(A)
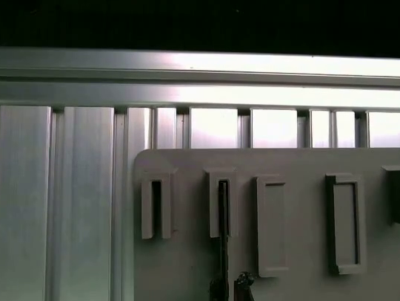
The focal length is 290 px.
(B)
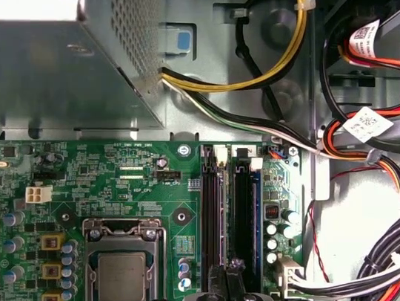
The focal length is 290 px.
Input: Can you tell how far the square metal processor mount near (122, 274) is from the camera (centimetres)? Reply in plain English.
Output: The square metal processor mount near (122, 274) lies at roughly 18.3 centimetres from the camera.
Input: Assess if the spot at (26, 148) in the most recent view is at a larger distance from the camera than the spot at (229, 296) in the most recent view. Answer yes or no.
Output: Yes.
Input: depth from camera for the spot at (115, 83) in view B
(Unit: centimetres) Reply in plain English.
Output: The estimated depth of the spot at (115, 83) in view B from the camera is 9.3 centimetres.
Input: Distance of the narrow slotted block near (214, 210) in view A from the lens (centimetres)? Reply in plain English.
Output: The camera depth at the narrow slotted block near (214, 210) in view A is 15.7 centimetres.
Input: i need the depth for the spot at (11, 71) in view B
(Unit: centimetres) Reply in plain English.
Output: The spot at (11, 71) in view B lies at roughly 8.2 centimetres from the camera.
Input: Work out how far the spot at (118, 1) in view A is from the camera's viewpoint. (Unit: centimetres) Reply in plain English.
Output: Relative to the camera, the spot at (118, 1) in view A sits at a depth of 86.0 centimetres.
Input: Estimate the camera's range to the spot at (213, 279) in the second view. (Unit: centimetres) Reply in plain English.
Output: The spot at (213, 279) in the second view appears at a camera distance of 12.6 centimetres.
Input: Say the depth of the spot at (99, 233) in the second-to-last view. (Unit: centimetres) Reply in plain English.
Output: The range from the camera to the spot at (99, 233) in the second-to-last view is 18.0 centimetres.
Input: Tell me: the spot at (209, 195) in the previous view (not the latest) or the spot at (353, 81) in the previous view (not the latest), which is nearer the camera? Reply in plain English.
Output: Of the two, the spot at (209, 195) in the previous view (not the latest) and the spot at (353, 81) in the previous view (not the latest), the one nearest the camera is the spot at (209, 195) in the previous view (not the latest).
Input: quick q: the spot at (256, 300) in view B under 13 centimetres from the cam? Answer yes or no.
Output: Yes.
